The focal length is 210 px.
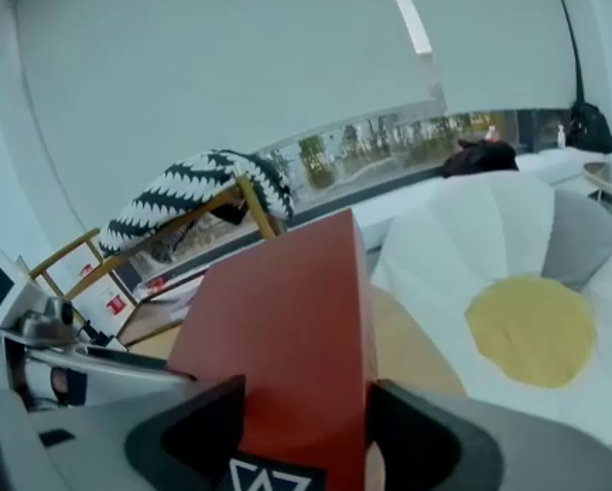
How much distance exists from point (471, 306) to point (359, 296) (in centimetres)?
61.4

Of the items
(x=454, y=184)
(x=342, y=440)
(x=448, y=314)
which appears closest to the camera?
(x=342, y=440)

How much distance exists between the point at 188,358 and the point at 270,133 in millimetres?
834

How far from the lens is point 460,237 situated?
22.72 inches

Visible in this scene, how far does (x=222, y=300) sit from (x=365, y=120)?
1.009 m

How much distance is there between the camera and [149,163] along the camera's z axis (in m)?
0.762

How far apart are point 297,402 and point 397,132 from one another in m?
1.148

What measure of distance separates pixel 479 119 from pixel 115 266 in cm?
162.9

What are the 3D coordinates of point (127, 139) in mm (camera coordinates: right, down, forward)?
(-735, -464, 707)

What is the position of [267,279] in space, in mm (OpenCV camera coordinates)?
(-24, 21, 130)

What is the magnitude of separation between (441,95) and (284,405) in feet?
3.698

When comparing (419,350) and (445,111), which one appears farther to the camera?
(445,111)

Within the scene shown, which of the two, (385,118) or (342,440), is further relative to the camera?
(385,118)

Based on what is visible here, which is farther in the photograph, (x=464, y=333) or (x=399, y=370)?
(x=464, y=333)

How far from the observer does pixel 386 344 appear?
246mm

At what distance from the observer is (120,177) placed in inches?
29.99

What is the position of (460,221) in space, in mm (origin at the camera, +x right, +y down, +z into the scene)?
(482, -87, 587)

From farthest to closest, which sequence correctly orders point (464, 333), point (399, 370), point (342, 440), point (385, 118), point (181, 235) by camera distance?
point (385, 118), point (181, 235), point (464, 333), point (399, 370), point (342, 440)

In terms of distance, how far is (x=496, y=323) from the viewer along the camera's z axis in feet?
1.356

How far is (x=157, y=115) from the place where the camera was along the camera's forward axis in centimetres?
69.3

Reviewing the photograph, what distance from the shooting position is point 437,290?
520 millimetres

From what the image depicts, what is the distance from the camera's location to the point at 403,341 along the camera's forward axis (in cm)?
24.0

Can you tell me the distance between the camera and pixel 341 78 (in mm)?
715
